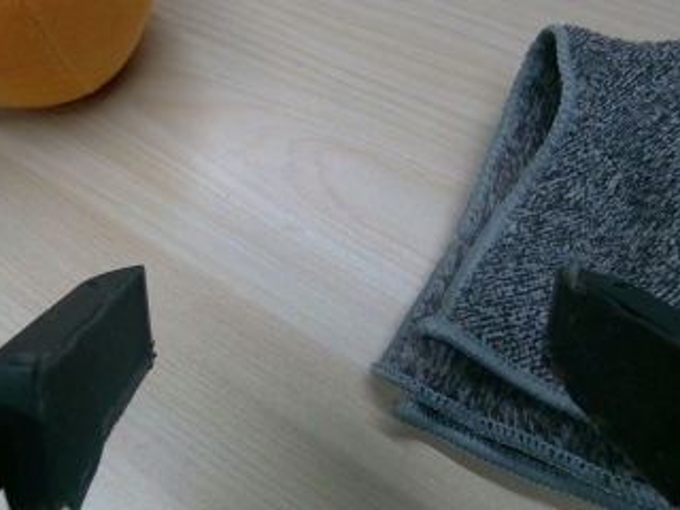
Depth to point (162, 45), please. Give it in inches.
Approximately 8.7 inches
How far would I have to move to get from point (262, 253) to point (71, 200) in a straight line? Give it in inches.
Approximately 3.2 inches
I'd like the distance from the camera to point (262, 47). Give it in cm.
Approximately 22.3 centimeters
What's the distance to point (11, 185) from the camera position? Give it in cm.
Approximately 17.9 centimeters
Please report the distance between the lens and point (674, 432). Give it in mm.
Approximately 68 millimeters
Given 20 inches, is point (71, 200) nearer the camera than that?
Yep
